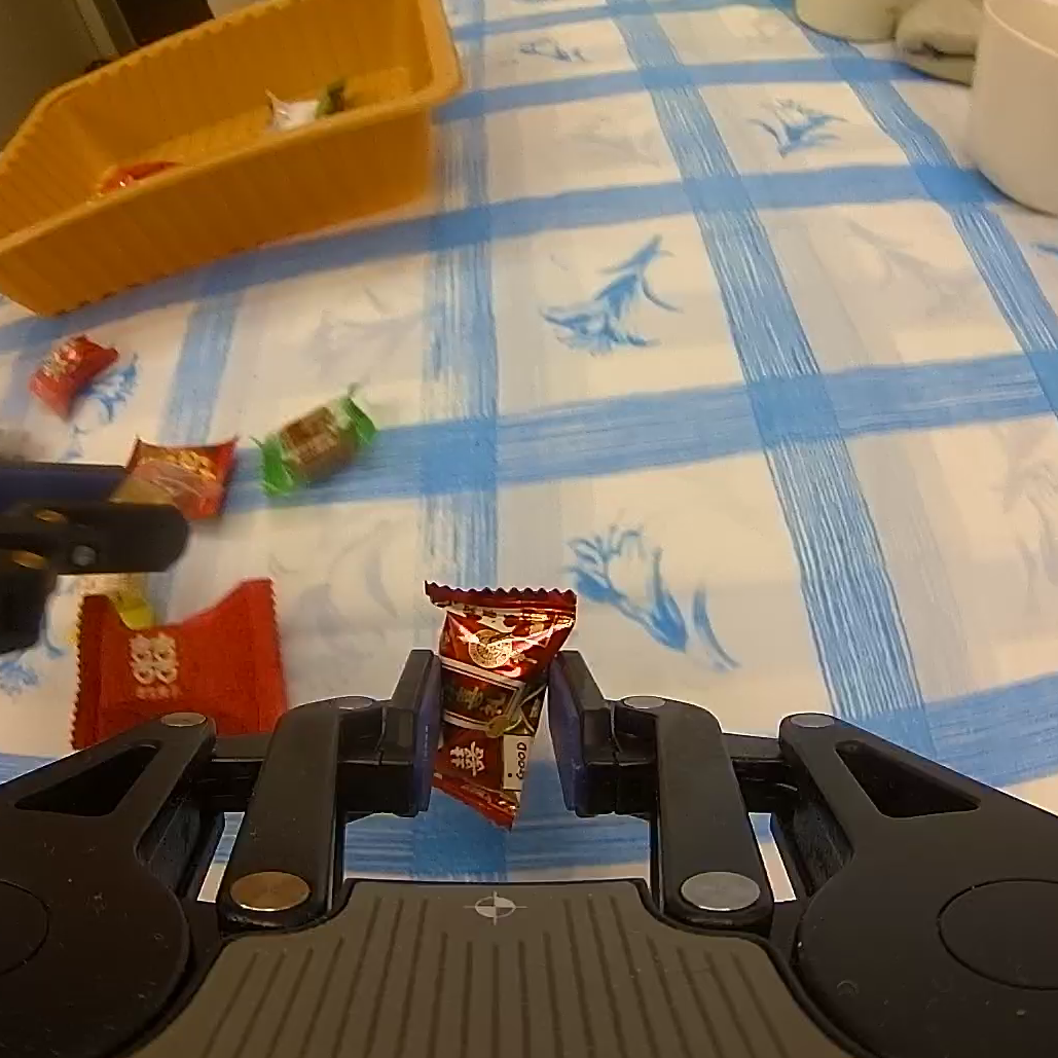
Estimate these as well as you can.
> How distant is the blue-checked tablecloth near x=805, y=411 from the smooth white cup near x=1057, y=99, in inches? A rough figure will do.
Just about 7 in.
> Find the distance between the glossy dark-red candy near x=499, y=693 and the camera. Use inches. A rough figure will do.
Approximately 6 in.
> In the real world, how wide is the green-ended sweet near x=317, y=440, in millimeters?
Roughly 24 mm.
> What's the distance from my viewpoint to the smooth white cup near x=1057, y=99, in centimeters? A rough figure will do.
It's roughly 22 cm from the lens.
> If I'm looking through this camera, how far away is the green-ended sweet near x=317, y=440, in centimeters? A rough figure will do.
Around 25 cm.
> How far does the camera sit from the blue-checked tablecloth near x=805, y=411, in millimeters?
It's roughly 239 mm from the lens.
